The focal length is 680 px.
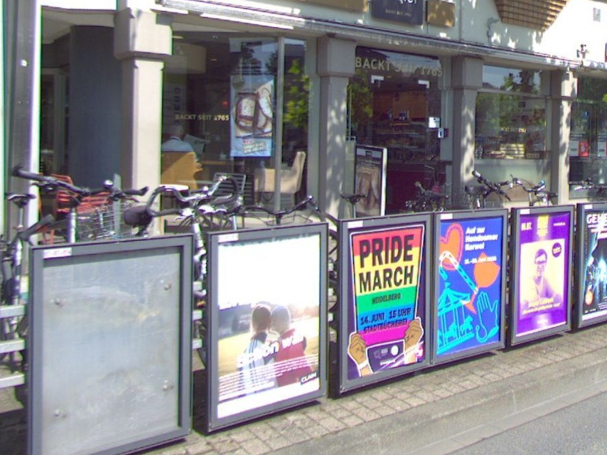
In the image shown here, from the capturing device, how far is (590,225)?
4.98 m

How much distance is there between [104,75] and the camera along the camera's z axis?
8.91m

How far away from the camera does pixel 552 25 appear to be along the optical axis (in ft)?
36.5

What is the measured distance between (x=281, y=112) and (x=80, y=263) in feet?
9.59

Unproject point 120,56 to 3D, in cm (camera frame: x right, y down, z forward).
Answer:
(-204, -187, 797)

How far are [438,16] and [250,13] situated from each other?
319 centimetres

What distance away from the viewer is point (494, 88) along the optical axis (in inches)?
426

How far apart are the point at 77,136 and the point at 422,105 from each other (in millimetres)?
8019

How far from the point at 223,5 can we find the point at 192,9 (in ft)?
1.12

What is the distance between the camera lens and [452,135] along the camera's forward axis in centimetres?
1048

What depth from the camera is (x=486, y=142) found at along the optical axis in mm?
11718

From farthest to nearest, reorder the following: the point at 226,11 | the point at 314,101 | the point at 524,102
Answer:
1. the point at 524,102
2. the point at 314,101
3. the point at 226,11

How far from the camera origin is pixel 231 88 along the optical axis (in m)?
8.98

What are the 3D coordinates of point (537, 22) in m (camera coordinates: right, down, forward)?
(3.99, -3.36, 10.87)

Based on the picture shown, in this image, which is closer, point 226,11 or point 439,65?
point 226,11

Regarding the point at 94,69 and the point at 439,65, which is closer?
the point at 94,69

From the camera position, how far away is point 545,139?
1184cm

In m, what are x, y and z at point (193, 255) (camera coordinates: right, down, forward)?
(-1.19, 0.29, 7.99)

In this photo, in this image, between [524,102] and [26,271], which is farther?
[524,102]

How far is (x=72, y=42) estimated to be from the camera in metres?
8.94

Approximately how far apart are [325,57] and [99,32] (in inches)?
111

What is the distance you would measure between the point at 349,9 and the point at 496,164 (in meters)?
3.81

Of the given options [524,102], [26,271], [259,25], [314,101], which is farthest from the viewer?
[524,102]
